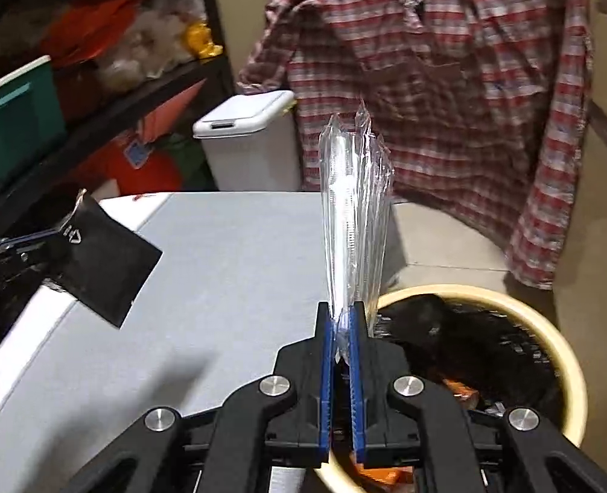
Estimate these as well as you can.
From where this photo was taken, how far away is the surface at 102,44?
About 60.2cm.
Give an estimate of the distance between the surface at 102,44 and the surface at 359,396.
My estimate is 81.1cm.
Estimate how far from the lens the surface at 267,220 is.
The surface at 267,220 sits about 52.6cm away.
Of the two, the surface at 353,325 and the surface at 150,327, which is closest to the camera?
The surface at 353,325 sits closer.
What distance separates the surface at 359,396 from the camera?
Roughly 8.1cm from the viewpoint.
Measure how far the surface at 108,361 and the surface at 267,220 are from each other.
Looks like 28.9cm.
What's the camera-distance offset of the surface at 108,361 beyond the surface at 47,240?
The surface at 108,361 is farther by 16.5cm.
